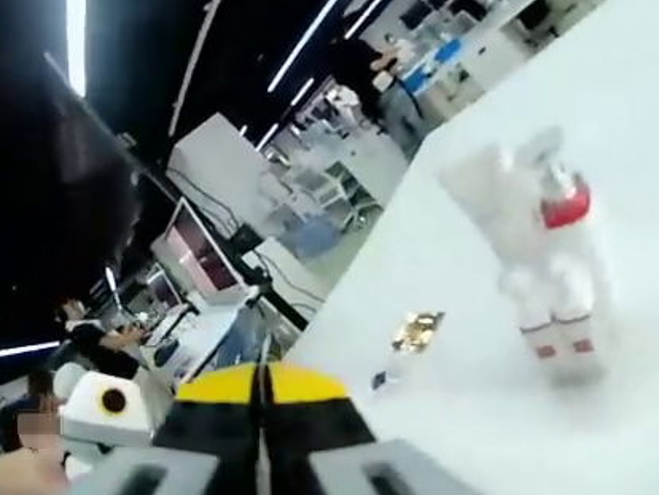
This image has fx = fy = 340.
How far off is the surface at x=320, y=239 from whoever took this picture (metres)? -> 3.825 m.
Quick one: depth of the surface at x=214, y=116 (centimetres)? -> 465.1 cm.
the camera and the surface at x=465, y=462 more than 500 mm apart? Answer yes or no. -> No.
